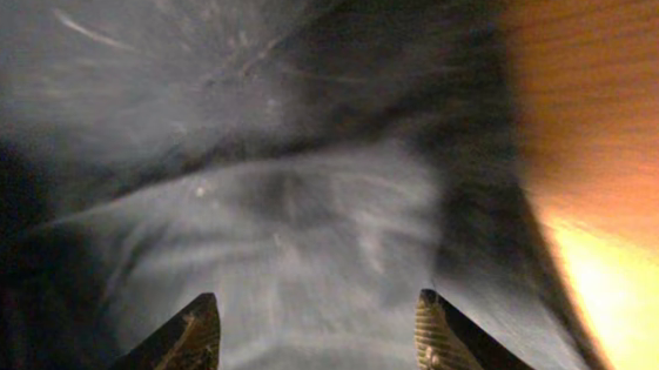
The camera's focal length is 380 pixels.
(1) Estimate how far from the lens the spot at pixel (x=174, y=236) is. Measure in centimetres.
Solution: 15.8 cm.
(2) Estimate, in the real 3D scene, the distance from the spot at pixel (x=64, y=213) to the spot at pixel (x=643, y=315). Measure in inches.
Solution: 8.8 in.
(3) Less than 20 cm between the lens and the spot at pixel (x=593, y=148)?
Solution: Yes.
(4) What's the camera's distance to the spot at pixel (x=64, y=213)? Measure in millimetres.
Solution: 176 mm.
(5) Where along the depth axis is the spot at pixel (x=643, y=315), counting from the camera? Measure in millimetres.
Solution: 105 mm.
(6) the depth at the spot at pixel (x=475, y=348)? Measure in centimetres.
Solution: 6.6 cm.
